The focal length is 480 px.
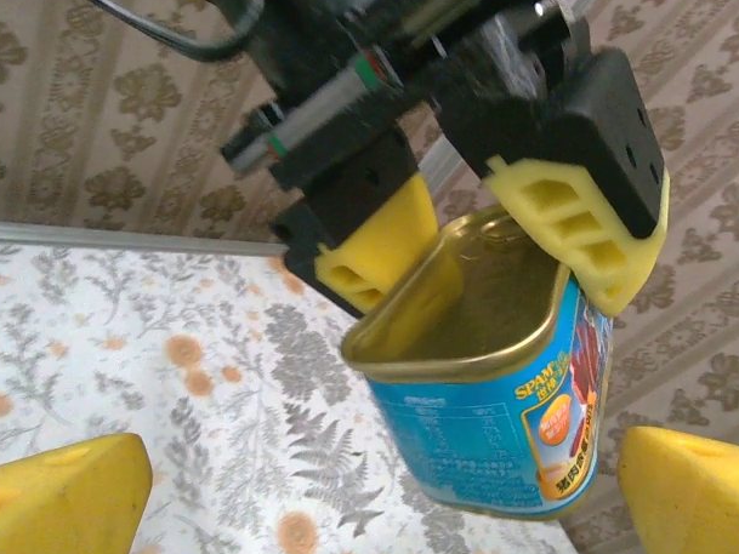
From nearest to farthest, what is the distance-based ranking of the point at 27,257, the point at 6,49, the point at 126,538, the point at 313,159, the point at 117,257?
the point at 126,538 → the point at 313,159 → the point at 6,49 → the point at 27,257 → the point at 117,257

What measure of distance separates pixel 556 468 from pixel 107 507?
0.091 metres

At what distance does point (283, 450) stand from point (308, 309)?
0.213 m

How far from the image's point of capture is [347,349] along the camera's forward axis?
0.123 meters

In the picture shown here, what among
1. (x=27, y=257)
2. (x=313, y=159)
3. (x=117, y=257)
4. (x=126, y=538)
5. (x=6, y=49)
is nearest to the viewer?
(x=126, y=538)

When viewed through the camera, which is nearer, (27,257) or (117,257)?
(27,257)

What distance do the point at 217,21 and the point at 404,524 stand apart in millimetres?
562

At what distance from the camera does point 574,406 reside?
4.28 inches

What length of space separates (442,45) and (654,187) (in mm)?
58

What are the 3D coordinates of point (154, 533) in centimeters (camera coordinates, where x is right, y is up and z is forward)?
(-17.1, -20.5, 37.8)

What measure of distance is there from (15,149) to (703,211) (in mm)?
767

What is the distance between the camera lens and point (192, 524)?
398mm

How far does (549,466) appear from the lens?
0.105 meters

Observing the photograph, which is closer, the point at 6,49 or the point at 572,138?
the point at 572,138

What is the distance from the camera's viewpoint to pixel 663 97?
580mm

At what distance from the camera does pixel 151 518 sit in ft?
1.261

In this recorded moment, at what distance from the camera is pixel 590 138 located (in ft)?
0.288

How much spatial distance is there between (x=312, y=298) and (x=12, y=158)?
37.7cm

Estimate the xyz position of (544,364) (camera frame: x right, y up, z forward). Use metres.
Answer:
(0.037, -0.019, 0.100)

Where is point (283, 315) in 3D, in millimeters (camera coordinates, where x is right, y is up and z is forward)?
(-112, -51, 622)

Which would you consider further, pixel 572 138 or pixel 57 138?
pixel 57 138

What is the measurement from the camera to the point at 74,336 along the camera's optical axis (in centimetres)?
45.0

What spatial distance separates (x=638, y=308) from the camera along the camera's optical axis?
0.599 m
